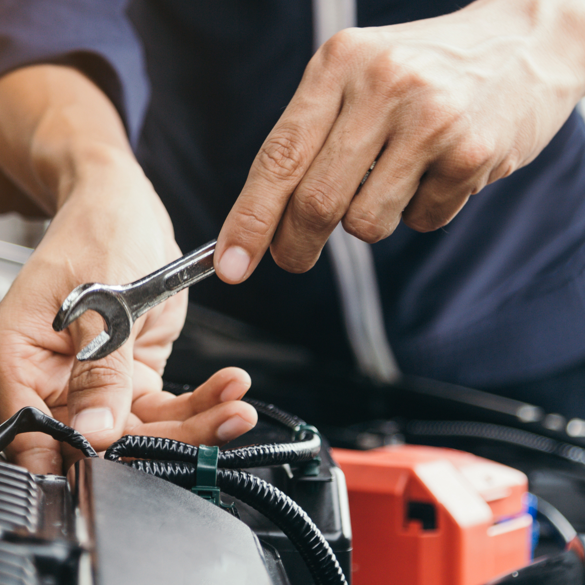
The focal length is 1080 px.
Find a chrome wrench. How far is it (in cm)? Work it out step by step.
Pixel: (131, 300)
Edges: (54, 330), (217, 242)
Apparent size = sqrt((217 - 54)^2 + (330 - 242)^2) = 185 px
Actual size ≈ 9.8 cm
Depth = focal length * actual size / apparent size = 1080 * 9.8 / 185 = 57.2 cm
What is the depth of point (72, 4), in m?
0.832
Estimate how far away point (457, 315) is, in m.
0.894
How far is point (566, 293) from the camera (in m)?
0.893
